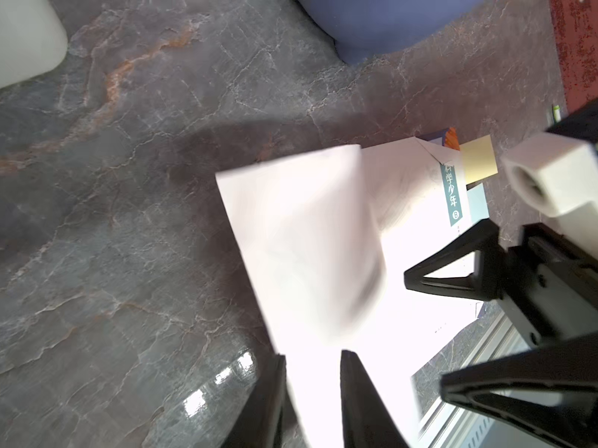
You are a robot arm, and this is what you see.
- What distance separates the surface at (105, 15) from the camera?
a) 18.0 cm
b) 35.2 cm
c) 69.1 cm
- a) 18.0 cm
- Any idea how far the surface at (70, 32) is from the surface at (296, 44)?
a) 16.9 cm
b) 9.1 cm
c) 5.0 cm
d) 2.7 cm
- a) 16.9 cm
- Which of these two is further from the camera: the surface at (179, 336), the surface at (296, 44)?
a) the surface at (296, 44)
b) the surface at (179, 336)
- a) the surface at (296, 44)
